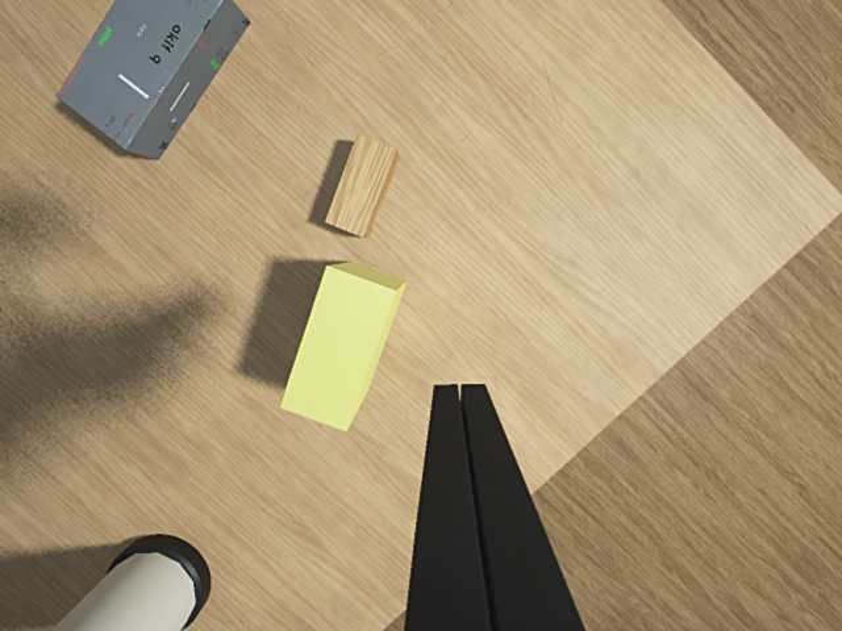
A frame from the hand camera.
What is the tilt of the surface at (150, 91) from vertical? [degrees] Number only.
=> 89
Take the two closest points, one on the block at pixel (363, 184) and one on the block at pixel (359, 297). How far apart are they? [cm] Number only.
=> 2
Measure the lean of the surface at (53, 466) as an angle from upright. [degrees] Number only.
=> 90
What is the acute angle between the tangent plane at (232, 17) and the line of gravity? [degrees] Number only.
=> 0
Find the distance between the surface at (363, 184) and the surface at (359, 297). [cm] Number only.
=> 10
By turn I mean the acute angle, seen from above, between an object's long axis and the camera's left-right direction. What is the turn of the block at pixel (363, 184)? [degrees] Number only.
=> 68
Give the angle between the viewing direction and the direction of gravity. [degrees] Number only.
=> 8
